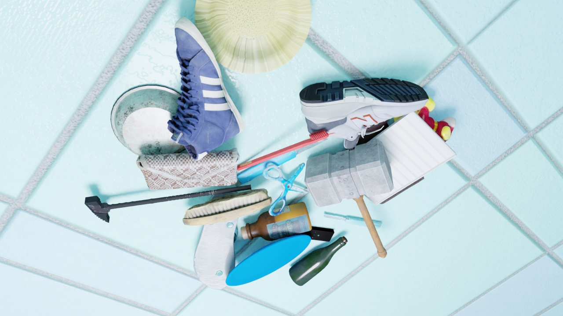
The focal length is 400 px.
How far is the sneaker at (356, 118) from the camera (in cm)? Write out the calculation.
Edges: (301, 108), (428, 98)
Real span across the line of sight ~ 24.7 cm
Span in pixels = sqrt((428 - 301)**2 + (108 - 98)**2) = 127 px
Distance from the camera = focal length * real span / span in pixels = 400 * 24.7 / 127 = 77.8 cm
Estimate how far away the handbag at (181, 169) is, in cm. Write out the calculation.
Edges: (137, 165), (238, 158)
Real span across the line of sight ~ 19.8 cm
Span in pixels = sqrt((238 - 137)**2 + (165 - 158)**2) = 101 px
Distance from the camera = focal length * real span / span in pixels = 400 * 19.8 / 101 = 78.4 cm
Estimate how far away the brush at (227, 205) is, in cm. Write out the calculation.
Edges: (183, 217), (271, 198)
Real span across the line of sight ~ 18.8 cm
Span in pixels = sqrt((271 - 183)**2 + (217 - 198)**2) = 90 px
Distance from the camera = focal length * real span / span in pixels = 400 * 18.8 / 90 = 83.6 cm
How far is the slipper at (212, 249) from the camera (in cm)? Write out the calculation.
Edges: (217, 222), (212, 288)
Real span across the line of sight ~ 15.4 cm
Span in pixels = sqrt((217 - 212)**2 + (288 - 222)**2) = 66 px
Distance from the camera = focal length * real span / span in pixels = 400 * 15.4 / 66 = 93.3 cm
